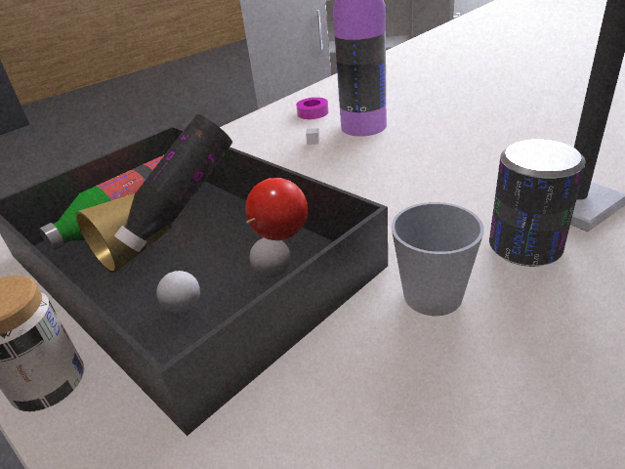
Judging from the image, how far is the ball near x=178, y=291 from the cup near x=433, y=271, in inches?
9.3
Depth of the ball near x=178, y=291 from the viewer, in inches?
18.6
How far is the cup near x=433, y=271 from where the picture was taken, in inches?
16.6
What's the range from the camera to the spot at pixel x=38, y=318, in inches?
15.2
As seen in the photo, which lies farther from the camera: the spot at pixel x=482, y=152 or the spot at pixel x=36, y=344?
spot at pixel x=482, y=152
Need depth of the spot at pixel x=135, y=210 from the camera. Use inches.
19.9
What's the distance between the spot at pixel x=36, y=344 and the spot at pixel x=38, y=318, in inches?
0.8
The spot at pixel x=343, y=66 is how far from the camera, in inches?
29.4
